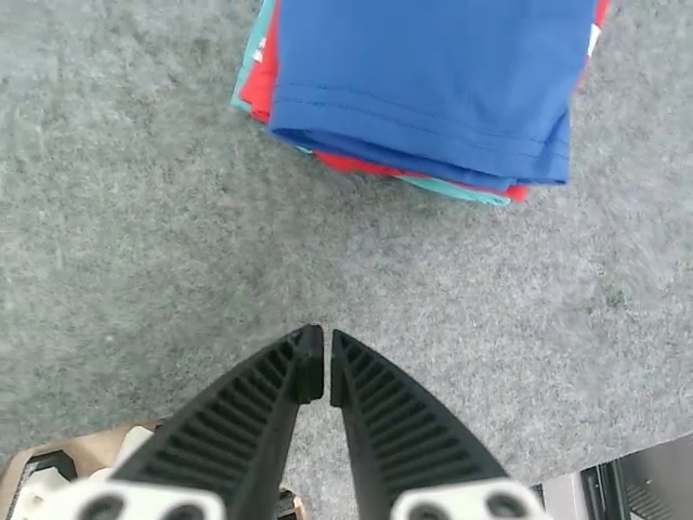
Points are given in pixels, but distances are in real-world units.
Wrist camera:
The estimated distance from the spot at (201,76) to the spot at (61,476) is 0.197 metres.
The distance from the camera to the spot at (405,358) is 0.269 metres.
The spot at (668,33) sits 0.299 metres from the camera.
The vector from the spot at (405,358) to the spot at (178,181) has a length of 0.149 metres.
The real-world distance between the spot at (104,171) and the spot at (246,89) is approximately 0.075 metres.
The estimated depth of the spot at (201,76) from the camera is 0.231 metres.
